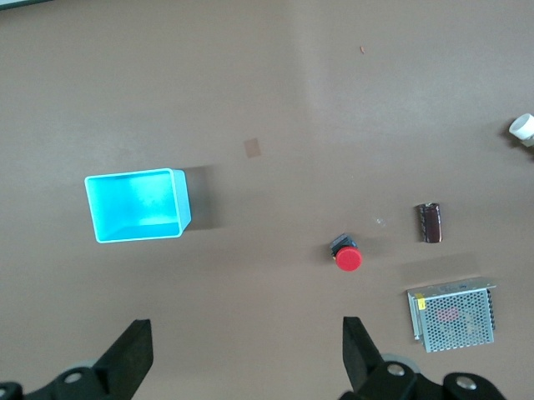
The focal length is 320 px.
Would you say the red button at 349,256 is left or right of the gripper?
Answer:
Right
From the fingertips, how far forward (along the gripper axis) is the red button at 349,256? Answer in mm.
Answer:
316 millimeters
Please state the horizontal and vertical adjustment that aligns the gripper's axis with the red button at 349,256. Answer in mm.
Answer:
Right by 128 millimeters; down by 44 millimeters
